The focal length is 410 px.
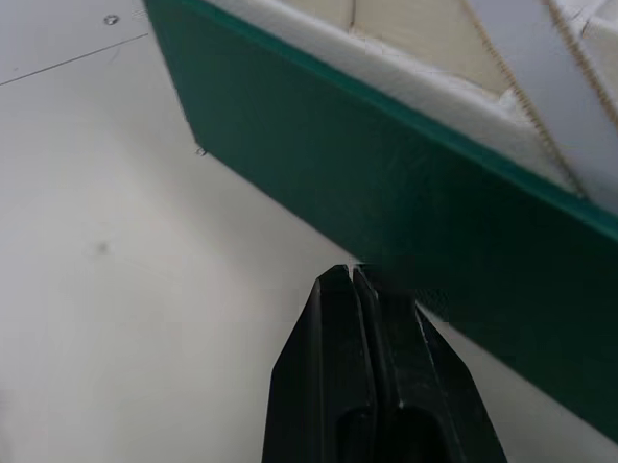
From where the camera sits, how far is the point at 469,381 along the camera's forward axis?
0.205 feet

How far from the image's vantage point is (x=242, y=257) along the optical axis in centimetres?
12.0

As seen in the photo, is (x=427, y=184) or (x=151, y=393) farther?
(x=151, y=393)

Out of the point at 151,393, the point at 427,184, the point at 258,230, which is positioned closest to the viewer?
the point at 427,184

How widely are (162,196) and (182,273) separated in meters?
0.031

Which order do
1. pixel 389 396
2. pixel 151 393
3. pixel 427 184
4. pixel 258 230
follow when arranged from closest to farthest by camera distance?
pixel 389 396
pixel 427 184
pixel 151 393
pixel 258 230

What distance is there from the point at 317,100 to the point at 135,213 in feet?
0.250

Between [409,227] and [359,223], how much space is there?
0.017 meters

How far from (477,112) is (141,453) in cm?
9.9

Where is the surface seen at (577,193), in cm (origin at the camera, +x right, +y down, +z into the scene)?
(4.2, -0.6, 6.3)

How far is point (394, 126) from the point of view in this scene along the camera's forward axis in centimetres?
7.4

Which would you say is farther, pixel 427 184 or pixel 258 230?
pixel 258 230

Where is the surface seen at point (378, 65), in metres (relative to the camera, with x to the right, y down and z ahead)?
(0.013, -0.030, 0.074)

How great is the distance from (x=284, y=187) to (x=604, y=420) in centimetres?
9.7

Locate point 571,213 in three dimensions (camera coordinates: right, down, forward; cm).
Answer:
(4.0, -0.3, 6.2)

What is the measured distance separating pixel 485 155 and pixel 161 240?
9.5cm

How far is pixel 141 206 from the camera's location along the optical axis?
0.132 metres

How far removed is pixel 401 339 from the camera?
65mm

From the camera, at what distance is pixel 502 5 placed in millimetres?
62

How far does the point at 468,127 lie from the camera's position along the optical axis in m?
0.069

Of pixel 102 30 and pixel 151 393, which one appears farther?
pixel 102 30

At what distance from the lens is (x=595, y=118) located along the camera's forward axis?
5.9 cm

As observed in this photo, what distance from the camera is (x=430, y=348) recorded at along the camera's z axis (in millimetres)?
65
